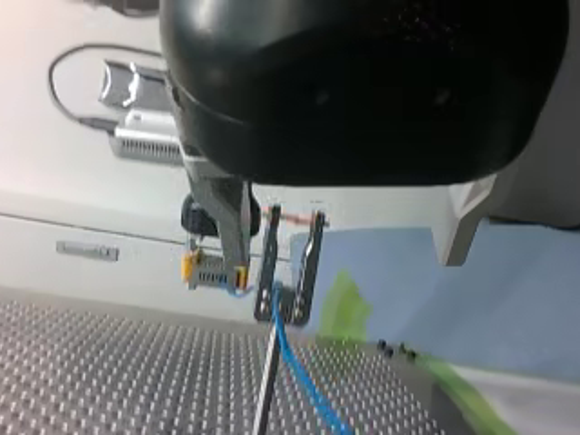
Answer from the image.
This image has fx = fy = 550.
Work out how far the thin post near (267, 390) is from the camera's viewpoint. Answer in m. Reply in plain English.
The camera is separated from the thin post near (267, 390) by 0.31 meters.
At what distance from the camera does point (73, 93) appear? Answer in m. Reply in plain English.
The distance between the lens and point (73, 93) is 1.33 meters.
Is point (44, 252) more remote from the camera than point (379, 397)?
yes
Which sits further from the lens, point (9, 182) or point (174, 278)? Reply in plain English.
Of point (174, 278) and point (9, 182), the one sitting further away is point (9, 182).
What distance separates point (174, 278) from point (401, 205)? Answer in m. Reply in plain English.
The distance of point (174, 278) from point (401, 205) is about 0.59 meters.
